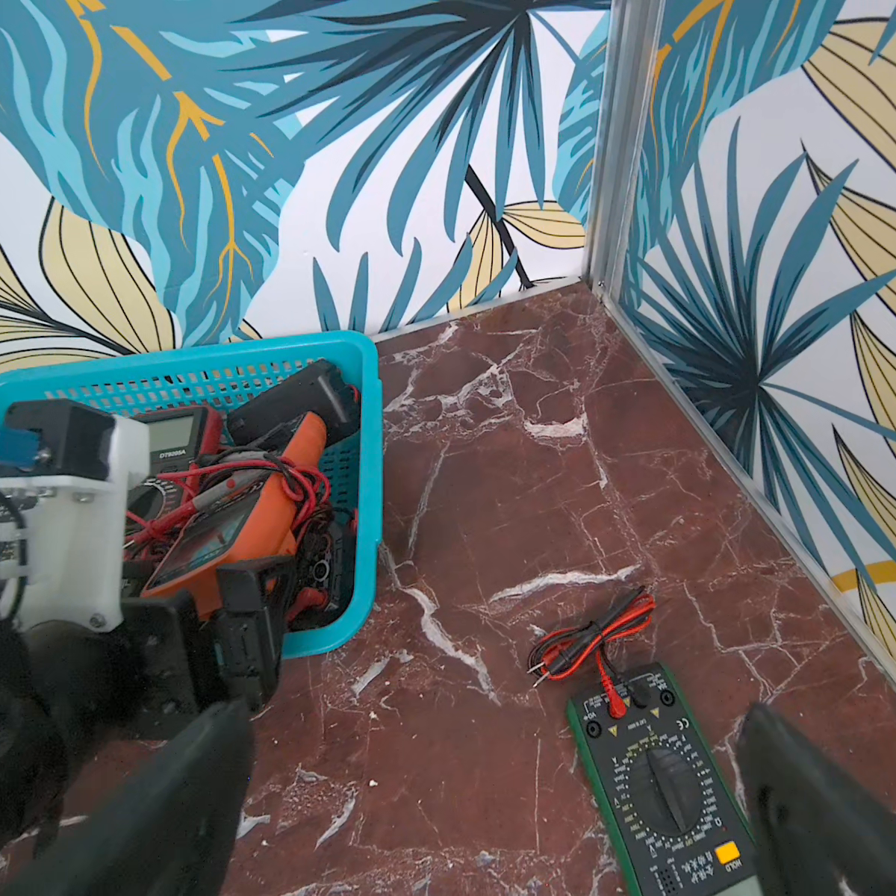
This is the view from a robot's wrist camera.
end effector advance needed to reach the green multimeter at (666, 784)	13 cm
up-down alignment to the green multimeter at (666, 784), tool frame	Down 23 cm
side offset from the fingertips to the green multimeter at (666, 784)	Right 11 cm
